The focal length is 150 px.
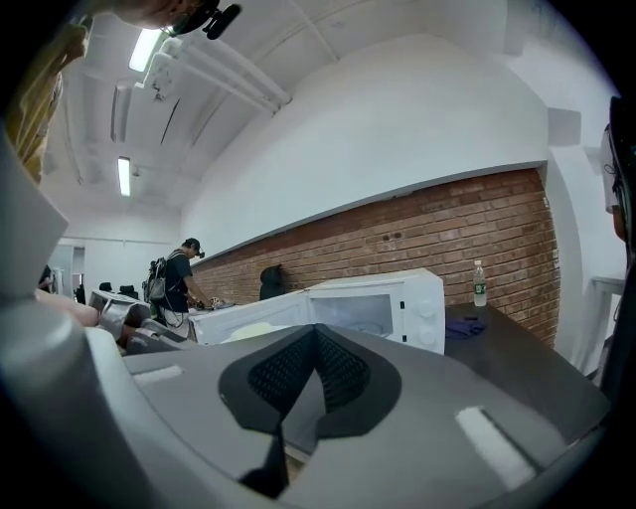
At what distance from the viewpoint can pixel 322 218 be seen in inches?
42.84

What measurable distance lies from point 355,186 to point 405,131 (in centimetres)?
45.8

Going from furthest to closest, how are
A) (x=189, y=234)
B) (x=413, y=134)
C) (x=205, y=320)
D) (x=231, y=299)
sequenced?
1. (x=189, y=234)
2. (x=231, y=299)
3. (x=413, y=134)
4. (x=205, y=320)

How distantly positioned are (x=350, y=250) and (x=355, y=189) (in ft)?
1.253

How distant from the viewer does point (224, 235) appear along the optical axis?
65.42 inches

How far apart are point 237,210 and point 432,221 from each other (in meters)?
1.756

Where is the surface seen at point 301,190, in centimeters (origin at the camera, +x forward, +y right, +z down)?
(103.4, -12.3, -44.5)

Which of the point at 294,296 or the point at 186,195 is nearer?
the point at 294,296

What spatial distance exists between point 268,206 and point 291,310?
3.317 feet

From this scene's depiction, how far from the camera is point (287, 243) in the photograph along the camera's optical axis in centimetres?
126.7

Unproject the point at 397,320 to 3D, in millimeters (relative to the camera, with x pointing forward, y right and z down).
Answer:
(382, 229, 198)

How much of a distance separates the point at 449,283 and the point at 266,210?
4.600 ft

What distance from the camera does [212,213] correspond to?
1.917 metres

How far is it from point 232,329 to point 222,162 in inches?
100.82

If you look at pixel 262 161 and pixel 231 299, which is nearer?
pixel 262 161

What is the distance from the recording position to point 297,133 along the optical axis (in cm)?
107.8

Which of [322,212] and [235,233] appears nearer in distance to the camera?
[322,212]

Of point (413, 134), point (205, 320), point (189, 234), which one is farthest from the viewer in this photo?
point (189, 234)

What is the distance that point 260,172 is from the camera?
1304 millimetres

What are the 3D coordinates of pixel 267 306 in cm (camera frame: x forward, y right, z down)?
(39.5, -14.2, 15.3)

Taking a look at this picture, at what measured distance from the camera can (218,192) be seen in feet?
6.051

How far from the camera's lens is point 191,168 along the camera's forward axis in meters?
2.165

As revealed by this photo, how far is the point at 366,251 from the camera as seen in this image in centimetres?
91.8
